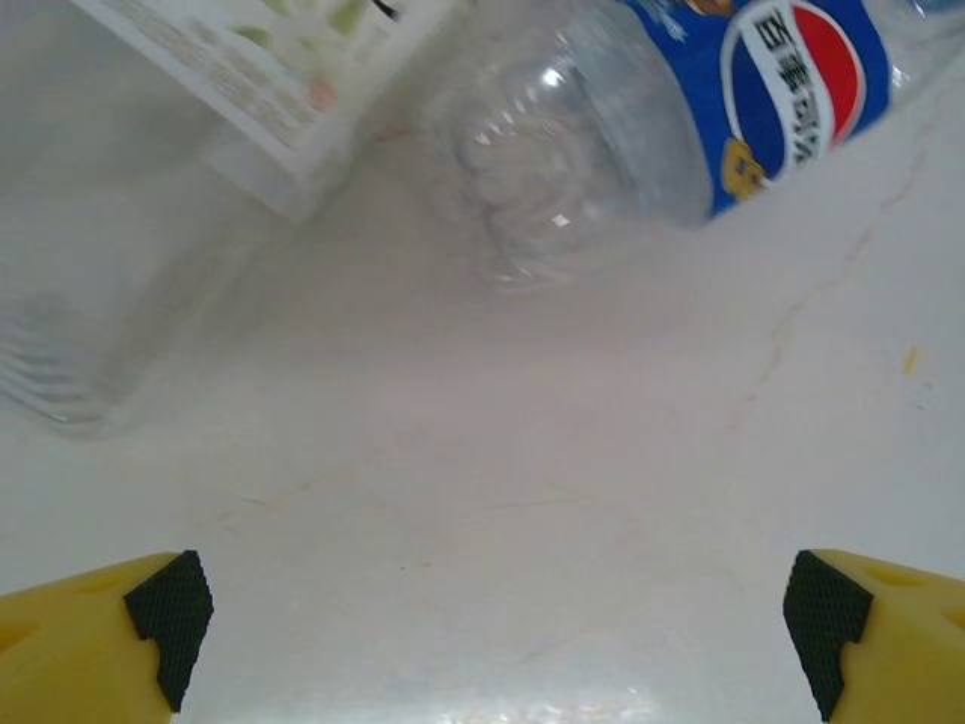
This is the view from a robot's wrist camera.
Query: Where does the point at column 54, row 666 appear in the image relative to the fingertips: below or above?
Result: Below
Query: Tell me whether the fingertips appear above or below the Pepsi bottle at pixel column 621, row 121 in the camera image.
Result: Below
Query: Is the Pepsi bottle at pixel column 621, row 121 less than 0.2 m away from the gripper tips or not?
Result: Yes
